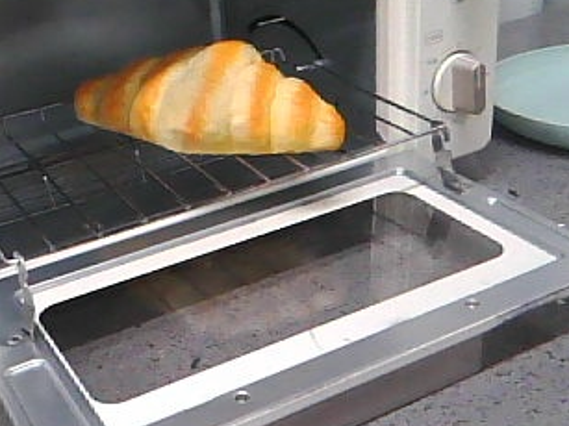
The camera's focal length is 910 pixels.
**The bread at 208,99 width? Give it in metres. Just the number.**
0.057

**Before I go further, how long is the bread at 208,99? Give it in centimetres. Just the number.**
13.9

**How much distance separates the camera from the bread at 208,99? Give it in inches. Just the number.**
18.4

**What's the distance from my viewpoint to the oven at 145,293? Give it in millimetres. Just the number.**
511

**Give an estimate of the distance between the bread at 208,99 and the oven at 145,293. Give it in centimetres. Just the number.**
11.7

